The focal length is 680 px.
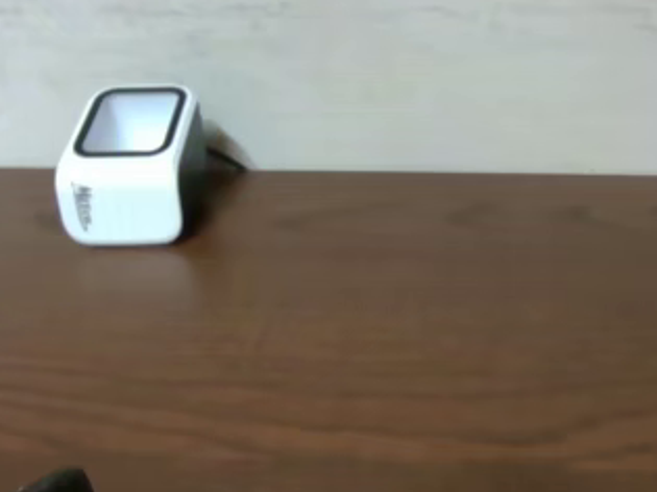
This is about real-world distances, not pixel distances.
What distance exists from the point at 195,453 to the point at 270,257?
0.614ft

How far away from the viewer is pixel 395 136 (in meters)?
0.596

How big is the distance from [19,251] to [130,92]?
0.480 ft

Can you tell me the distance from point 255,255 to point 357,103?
6.93 inches

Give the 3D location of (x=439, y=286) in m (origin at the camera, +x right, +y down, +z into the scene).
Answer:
(0.073, 0.027, 0.438)

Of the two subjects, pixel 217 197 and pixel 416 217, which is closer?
pixel 416 217

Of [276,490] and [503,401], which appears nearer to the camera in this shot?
[276,490]

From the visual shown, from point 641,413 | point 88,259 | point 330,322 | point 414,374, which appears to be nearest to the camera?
point 641,413

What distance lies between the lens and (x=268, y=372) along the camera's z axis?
381 millimetres

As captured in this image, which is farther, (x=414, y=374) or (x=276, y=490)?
(x=414, y=374)

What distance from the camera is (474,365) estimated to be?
36.6cm

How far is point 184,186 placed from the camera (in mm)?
521

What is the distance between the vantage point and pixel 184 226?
0.547 m

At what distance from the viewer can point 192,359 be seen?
1.305ft

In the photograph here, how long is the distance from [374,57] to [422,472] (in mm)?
369

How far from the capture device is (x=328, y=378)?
0.371 metres

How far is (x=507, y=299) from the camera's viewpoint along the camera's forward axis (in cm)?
41.8

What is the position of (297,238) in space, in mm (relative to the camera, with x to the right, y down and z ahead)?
(-21, -5, 513)

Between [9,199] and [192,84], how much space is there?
183 mm

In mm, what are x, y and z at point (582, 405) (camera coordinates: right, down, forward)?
(130, 82, 328)

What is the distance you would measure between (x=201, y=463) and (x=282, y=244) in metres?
0.211

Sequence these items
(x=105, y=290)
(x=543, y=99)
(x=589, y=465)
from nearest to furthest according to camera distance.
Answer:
(x=589, y=465) → (x=105, y=290) → (x=543, y=99)

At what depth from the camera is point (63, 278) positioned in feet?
1.616
